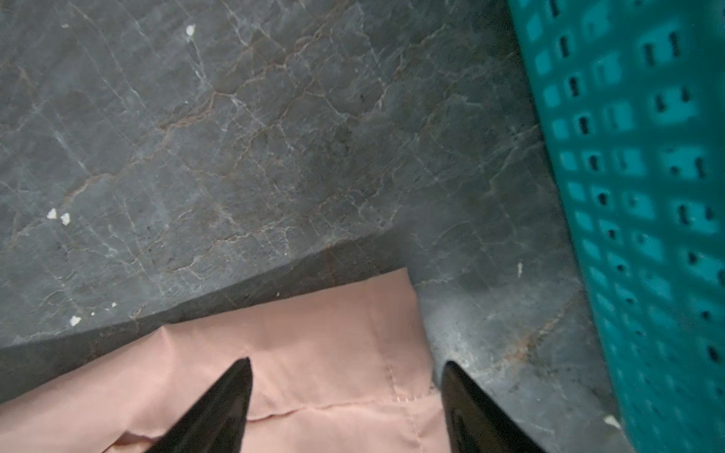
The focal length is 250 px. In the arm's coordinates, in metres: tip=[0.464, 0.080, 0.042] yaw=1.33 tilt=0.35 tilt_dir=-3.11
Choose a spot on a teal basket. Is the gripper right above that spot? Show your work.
Teal basket: at (625, 62)
Where the gripper would land: (351, 333)
Offset right in the image ~ 0.066 m
Offset up in the image ~ 0.089 m
Image right, in the arm's axes = (cos(yaw), sin(yaw)) = (cos(1.33), sin(1.33)) = (0.238, 0.971)
Image up, in the arm's axes = (-sin(yaw), cos(yaw)) = (-0.971, 0.238)
Move = offset right * image right + offset up * image up = 0.066 * (0.238, 0.971) + 0.089 * (-0.971, 0.238) = (-0.071, 0.085) m
New position = tip + move = (0.464, 0.080) + (-0.071, 0.085) = (0.393, 0.165) m
Distance to move = sqrt((-0.071)**2 + 0.085**2) = 0.111 m
Lined up (within 0.02 m)? 0.111 >= 0.02, so no
